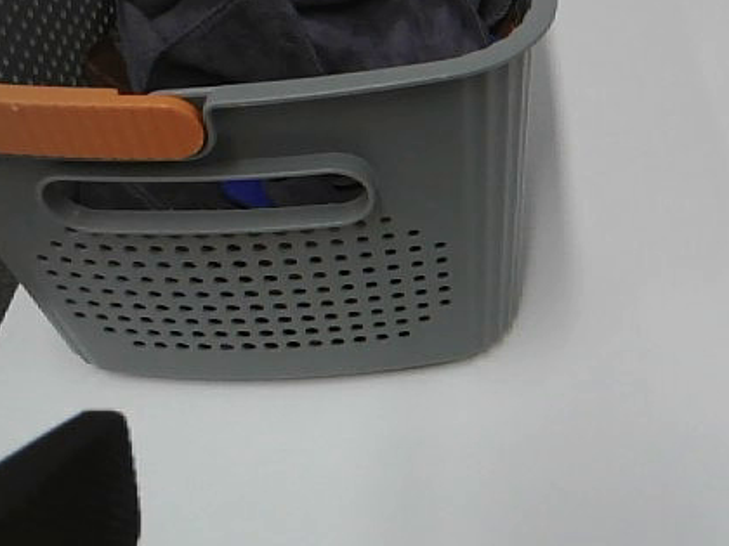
Is the arm lined up on the orange handle located at column 66, row 125, give or take 5 centimeters?
No
How far off is the grey perforated basket located at column 292, row 285 from the hand's fingertips? Round it.
~25 centimeters
Give the along-axis distance from the fingertip plane to the orange handle located at column 66, row 125. Round it.
~17 centimeters
